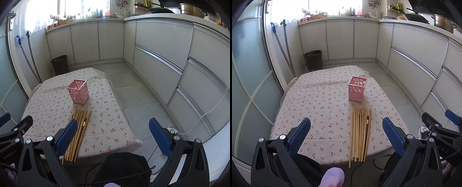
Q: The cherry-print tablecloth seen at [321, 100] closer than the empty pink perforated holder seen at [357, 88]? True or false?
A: false
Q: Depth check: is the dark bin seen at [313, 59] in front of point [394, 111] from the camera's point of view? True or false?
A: false
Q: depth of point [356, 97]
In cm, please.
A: 41.9 cm
